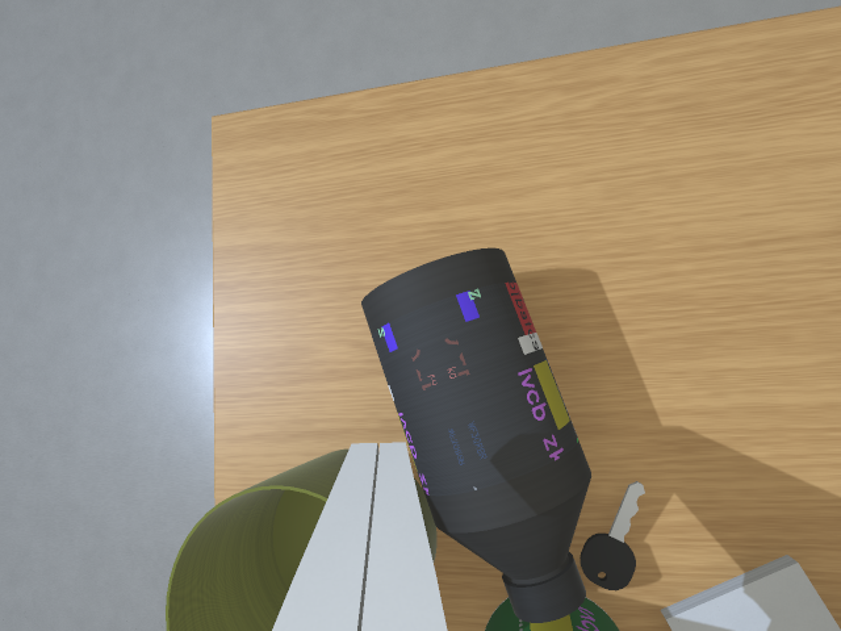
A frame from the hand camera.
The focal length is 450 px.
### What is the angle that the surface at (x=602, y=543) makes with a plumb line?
approx. 88°

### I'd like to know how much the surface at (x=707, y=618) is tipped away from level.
approx. 0°

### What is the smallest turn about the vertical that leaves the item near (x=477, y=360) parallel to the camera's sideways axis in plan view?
approx. 70°

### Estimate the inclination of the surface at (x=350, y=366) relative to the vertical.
approx. 90°

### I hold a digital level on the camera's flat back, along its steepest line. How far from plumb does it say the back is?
approx. 78°

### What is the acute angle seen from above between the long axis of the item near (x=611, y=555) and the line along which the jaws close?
approx. 66°

